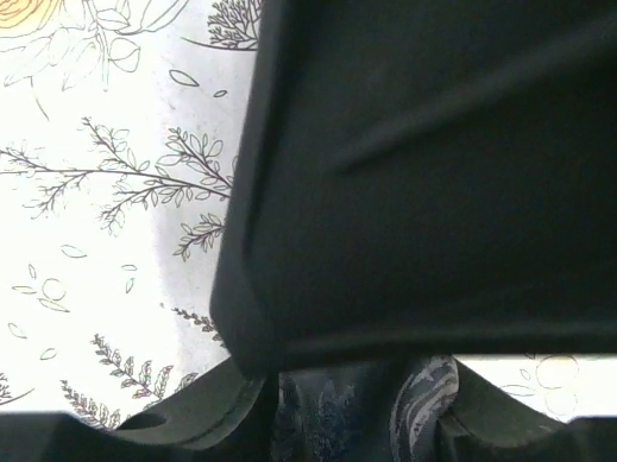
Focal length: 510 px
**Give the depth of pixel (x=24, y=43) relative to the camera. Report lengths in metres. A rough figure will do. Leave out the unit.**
0.16

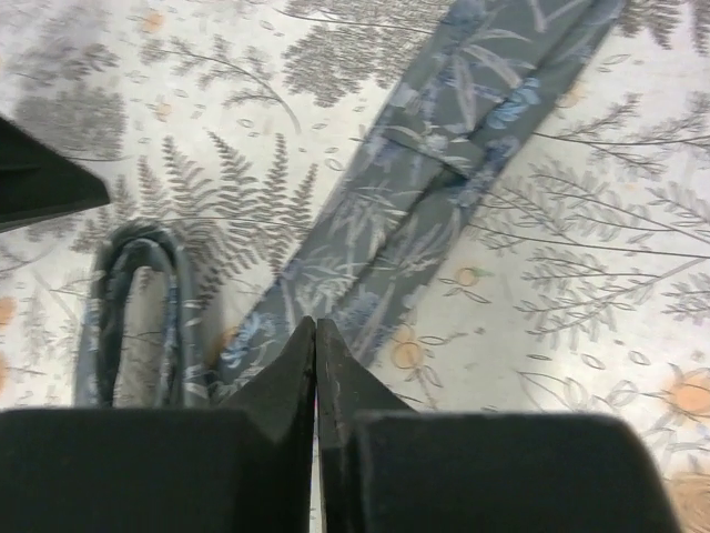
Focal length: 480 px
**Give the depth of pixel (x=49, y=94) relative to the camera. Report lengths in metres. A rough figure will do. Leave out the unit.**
0.31

